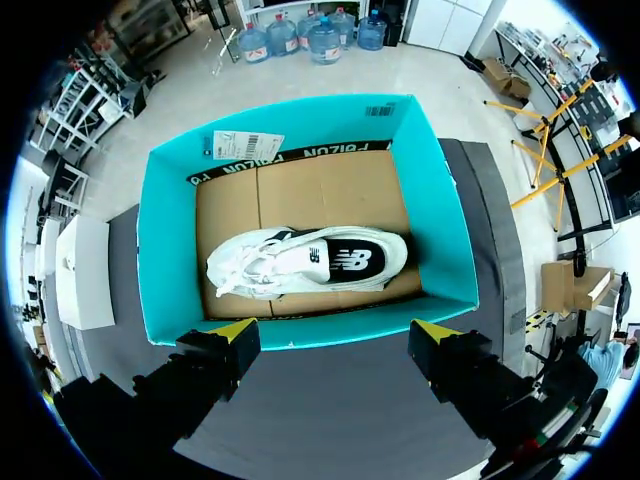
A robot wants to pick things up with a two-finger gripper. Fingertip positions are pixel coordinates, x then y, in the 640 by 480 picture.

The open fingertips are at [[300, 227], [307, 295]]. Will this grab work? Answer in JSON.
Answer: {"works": true}

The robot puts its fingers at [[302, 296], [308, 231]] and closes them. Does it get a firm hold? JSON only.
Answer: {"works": true}

